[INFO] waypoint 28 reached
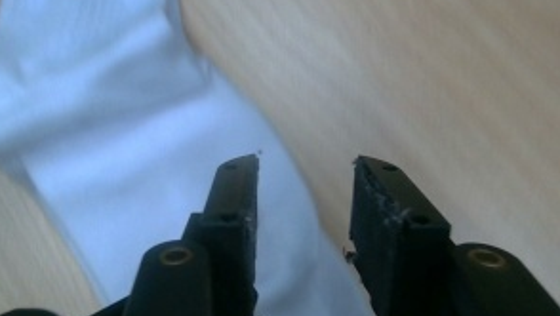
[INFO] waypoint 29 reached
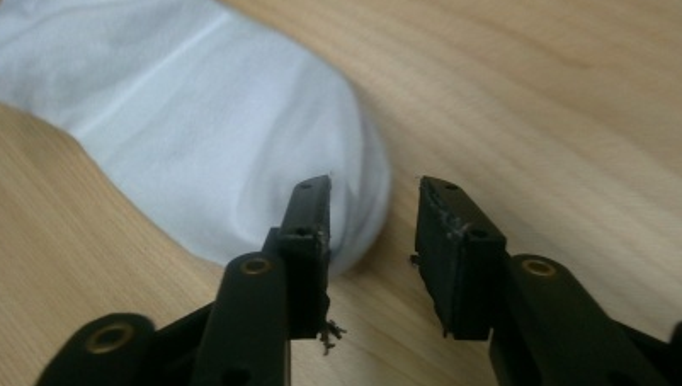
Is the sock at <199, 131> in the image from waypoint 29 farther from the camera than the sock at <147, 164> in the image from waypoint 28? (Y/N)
N

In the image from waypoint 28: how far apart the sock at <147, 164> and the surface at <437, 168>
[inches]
Roughly 4.7 inches

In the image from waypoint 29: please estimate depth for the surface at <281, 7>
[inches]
Roughly 6.3 inches

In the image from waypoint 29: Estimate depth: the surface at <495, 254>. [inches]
Roughly 2.9 inches

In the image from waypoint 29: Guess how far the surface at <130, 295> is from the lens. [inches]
Roughly 5.6 inches

